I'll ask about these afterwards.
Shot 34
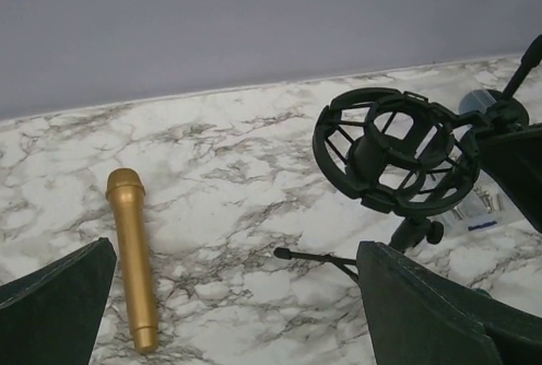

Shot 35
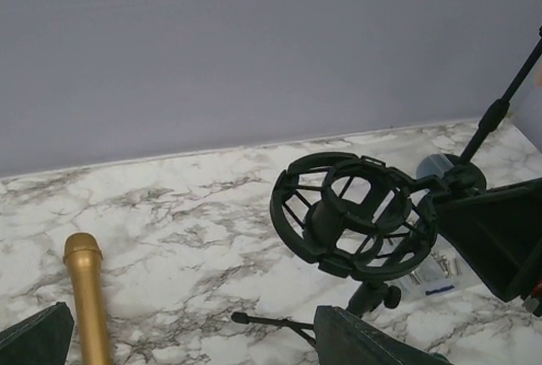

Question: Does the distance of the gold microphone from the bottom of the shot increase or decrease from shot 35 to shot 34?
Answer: Increase.

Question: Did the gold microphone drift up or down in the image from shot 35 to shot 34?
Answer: Up.

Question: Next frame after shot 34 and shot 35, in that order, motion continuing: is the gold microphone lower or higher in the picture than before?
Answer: Lower.

